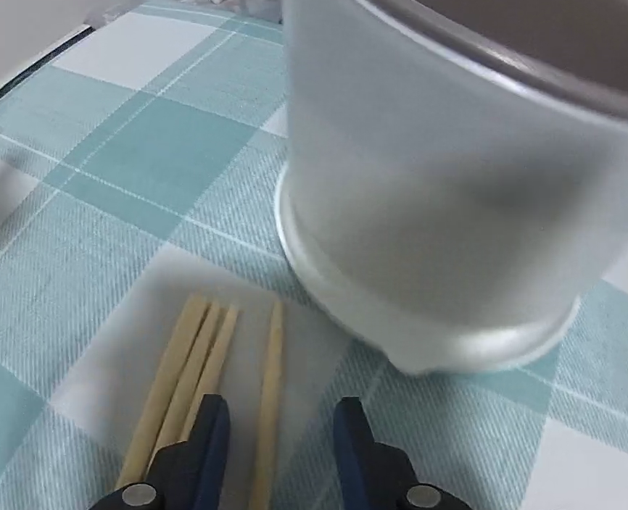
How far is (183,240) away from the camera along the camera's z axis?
15.6 cm

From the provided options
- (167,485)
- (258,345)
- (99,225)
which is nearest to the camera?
(167,485)

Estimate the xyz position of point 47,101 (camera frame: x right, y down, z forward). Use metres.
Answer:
(-0.140, -0.086, 0.199)

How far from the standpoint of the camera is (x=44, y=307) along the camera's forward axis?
0.135m

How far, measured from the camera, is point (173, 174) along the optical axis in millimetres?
174

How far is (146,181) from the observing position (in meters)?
0.171

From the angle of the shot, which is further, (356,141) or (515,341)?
(515,341)

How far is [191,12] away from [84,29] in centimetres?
90.2

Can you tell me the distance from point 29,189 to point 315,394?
0.147 m

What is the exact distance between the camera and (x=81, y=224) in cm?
15.7

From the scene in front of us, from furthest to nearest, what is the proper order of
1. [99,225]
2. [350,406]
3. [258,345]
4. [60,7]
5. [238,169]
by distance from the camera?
[60,7] > [238,169] > [99,225] > [258,345] > [350,406]

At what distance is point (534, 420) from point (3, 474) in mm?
172

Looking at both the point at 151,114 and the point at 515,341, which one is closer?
the point at 515,341

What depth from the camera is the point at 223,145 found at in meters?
0.186

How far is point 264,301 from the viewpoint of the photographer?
0.145 meters

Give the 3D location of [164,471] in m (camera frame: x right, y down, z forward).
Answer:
(-0.031, 0.044, 0.080)

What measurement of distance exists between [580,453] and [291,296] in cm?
11.4

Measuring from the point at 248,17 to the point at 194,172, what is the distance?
145 millimetres

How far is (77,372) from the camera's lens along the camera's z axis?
12.4cm

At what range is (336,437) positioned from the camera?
0.108 metres

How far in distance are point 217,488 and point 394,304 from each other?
64mm

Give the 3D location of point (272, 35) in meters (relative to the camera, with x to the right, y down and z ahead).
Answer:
(-0.023, -0.131, 0.244)

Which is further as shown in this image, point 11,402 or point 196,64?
point 196,64
